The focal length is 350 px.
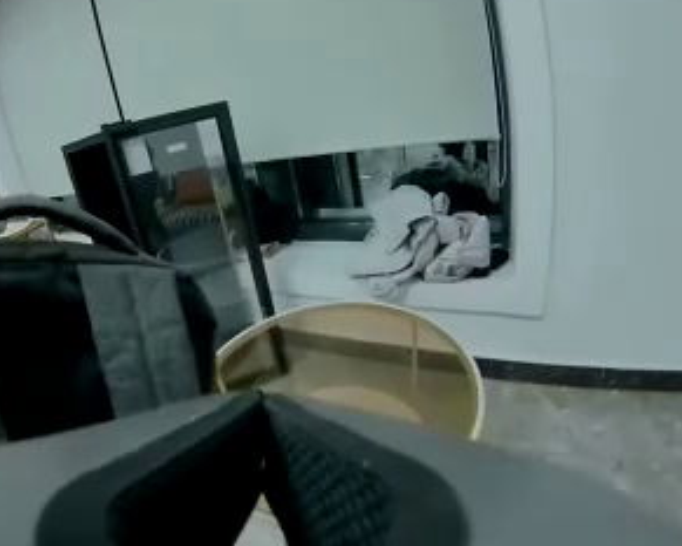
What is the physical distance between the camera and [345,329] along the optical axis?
96.0cm

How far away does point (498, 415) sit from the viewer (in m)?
1.088

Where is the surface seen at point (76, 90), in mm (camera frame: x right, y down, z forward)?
(-1445, -994, 1445)

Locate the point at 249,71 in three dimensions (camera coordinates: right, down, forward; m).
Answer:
(-0.323, -0.745, 1.142)

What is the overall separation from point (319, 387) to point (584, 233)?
0.841 metres

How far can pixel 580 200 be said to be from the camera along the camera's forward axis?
0.851 m

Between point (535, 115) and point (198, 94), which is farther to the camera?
point (198, 94)

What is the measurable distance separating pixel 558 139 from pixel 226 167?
914mm

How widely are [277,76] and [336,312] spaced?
0.850m

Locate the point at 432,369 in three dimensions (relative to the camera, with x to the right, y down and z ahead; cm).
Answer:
(22.3, 23.3, 86.1)

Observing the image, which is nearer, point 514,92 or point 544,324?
point 514,92

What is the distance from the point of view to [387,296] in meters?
1.116

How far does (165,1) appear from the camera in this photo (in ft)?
3.525

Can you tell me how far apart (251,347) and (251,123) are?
2.815 ft

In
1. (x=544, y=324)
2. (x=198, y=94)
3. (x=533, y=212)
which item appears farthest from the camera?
(x=198, y=94)

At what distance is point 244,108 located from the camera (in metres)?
1.226

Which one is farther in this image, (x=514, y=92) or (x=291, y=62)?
(x=291, y=62)

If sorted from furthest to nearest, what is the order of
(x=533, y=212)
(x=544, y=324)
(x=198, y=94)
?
(x=198, y=94)
(x=544, y=324)
(x=533, y=212)

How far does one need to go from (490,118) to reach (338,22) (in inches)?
22.47

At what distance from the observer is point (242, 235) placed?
1.087m

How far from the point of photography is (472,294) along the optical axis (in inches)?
42.65

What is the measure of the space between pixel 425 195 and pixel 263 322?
63.9 cm

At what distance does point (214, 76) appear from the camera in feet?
3.907
